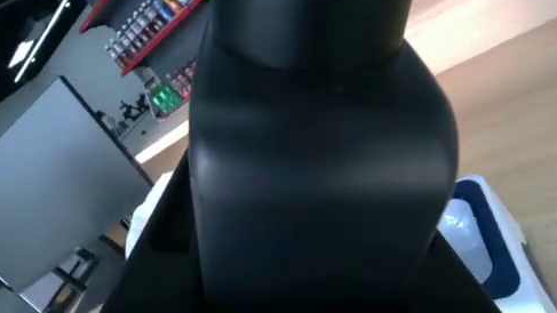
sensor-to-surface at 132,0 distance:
85.5 in
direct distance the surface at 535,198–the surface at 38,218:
34.8 in
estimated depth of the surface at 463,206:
11.0 in
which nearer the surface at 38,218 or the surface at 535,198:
The surface at 535,198
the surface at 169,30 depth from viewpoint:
84.6 in
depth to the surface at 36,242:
32.2 in
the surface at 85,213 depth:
31.7 in
